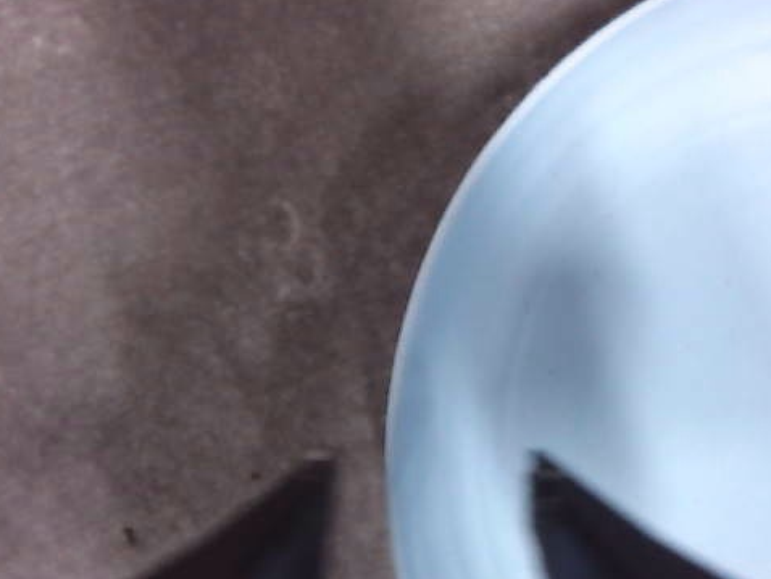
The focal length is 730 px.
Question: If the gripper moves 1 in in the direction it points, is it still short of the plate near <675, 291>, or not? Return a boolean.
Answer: True

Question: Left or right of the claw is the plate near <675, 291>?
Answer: Right

